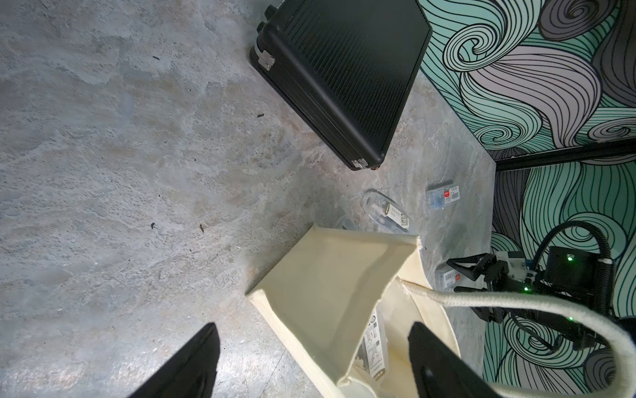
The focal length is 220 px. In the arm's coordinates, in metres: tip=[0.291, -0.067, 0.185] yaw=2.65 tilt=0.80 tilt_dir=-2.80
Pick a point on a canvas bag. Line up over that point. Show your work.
Canvas bag: at (316, 296)
Spot straight below the gripper: (219, 265)
Gap right in the image: about 0.065 m
Gap up in the image: about -0.019 m
Image right, in the arm's axes = (cos(yaw), sin(yaw)) = (cos(2.65), sin(2.65)) = (-0.882, 0.472)
Image up, in the arm's axes = (-sin(yaw), cos(yaw)) = (-0.472, -0.882)
Move = gap right * image right + gap up * image up = 0.065 * (-0.882, 0.472) + (-0.019) * (-0.472, -0.882) = (-0.048, 0.047) m
Target = tip + move = (0.291, -0.067) + (-0.048, 0.047) = (0.243, -0.020) m
Length of the move = sqrt((-0.048)^2 + 0.047^2) = 0.067 m
Lined up to begin with (within 0.02 m)? 0.067 >= 0.02, so no
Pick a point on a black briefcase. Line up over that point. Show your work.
Black briefcase: at (336, 53)
Spot straight below the gripper: (219, 265)
Gap right in the image: about 0.114 m
Gap up in the image: about 0.238 m
Image right, in the arm's axes = (cos(yaw), sin(yaw)) = (cos(2.65), sin(2.65)) = (-0.882, 0.472)
Image up, in the arm's axes = (-sin(yaw), cos(yaw)) = (-0.472, -0.882)
Move = gap right * image right + gap up * image up = 0.114 * (-0.882, 0.472) + 0.238 * (-0.472, -0.882) = (-0.213, -0.156) m
Target = tip + move = (0.291, -0.067) + (-0.213, -0.156) = (0.078, -0.223) m
Length of the move = sqrt((-0.213)^2 + (-0.156)^2) = 0.264 m
Lined up to begin with (within 0.02 m)? 0.264 >= 0.02, so no
